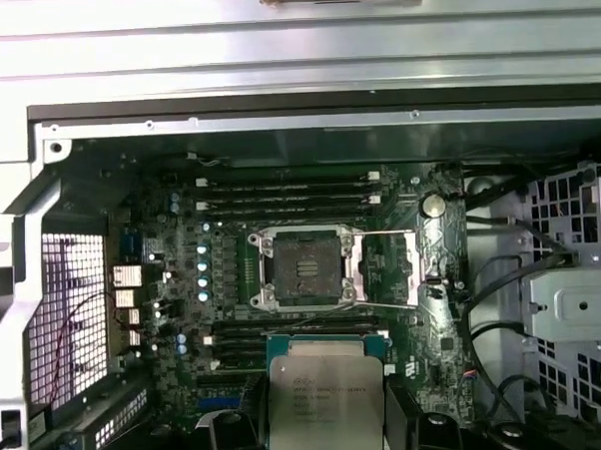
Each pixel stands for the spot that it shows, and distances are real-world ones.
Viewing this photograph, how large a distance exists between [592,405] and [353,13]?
0.388 m

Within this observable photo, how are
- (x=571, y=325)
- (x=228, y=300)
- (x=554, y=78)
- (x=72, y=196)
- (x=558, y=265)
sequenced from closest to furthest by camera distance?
(x=72, y=196) < (x=571, y=325) < (x=558, y=265) < (x=228, y=300) < (x=554, y=78)

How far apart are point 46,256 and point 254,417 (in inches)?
7.05

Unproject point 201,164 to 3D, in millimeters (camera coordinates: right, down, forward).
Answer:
(-84, -51, 337)

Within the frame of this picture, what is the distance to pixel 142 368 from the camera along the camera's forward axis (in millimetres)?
346

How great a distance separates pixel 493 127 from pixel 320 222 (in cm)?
16.6

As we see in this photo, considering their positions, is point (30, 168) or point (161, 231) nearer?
point (30, 168)

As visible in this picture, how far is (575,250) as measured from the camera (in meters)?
0.299

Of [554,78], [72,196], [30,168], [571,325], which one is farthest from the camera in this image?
[554,78]

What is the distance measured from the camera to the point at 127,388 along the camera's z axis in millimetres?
313

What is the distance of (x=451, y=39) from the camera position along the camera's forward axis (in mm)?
380

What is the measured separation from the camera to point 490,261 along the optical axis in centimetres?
36.4

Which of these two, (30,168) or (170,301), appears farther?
(170,301)

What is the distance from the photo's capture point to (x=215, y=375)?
0.346 m

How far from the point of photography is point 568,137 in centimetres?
27.8

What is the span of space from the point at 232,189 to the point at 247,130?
151mm

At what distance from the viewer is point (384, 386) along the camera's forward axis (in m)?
0.147

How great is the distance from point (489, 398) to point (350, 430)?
27.5 cm

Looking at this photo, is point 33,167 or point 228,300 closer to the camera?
point 33,167

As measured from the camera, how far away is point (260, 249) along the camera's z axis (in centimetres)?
34.9

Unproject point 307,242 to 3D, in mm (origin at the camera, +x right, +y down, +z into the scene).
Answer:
(7, 16, 350)

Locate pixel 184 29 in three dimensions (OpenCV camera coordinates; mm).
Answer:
(-112, -188, 382)

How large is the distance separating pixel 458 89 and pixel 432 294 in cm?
19.9
